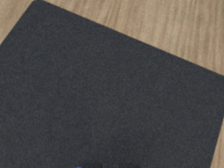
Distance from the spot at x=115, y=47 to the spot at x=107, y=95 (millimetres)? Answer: Close to 100 mm.
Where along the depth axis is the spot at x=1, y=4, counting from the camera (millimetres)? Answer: Roughly 588 mm.
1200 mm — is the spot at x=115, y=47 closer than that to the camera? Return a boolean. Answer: true
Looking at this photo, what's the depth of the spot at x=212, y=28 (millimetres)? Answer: I'd say 625 mm.
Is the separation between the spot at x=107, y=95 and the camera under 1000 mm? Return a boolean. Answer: true
